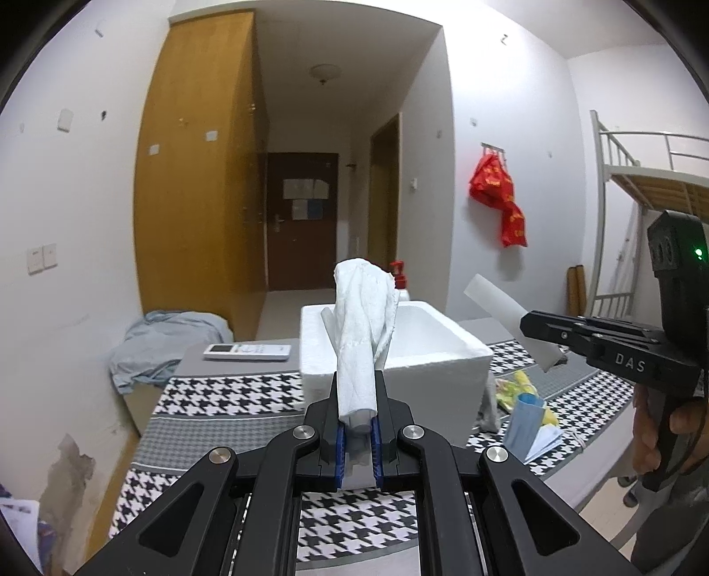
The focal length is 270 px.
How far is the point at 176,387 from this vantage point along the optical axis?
41.1cm

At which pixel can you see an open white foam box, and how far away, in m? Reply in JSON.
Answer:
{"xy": [426, 355], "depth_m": 0.228}

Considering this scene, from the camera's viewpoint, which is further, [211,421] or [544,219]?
[544,219]

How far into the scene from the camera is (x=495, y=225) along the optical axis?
5.088 ft

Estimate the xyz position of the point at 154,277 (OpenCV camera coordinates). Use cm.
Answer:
(-115.8, -17.8, 124.5)

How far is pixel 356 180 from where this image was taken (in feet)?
11.099

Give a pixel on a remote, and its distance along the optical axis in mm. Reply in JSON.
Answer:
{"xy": [245, 352], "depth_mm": 537}

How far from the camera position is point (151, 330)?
3.732ft

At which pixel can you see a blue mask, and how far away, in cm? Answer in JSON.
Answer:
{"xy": [525, 420], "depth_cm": 26.5}

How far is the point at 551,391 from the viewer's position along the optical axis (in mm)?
411

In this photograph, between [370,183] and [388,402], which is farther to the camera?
[370,183]

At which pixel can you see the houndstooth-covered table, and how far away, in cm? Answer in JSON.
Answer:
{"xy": [231, 394], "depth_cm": 41.8}

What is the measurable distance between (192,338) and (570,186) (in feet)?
9.606

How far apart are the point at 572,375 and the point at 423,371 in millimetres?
492

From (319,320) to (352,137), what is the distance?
404.4cm

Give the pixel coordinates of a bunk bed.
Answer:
(642, 177)

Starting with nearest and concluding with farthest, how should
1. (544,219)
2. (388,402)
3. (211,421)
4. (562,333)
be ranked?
(388,402), (562,333), (211,421), (544,219)

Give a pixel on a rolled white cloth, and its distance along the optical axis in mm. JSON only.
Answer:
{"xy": [360, 328], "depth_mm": 116}

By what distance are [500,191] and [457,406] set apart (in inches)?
61.42

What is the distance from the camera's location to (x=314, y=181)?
365.3 cm

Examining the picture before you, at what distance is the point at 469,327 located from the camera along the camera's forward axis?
0.733m

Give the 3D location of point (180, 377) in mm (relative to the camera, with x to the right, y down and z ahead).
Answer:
(-346, 137, 443)

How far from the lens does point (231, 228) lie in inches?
57.31
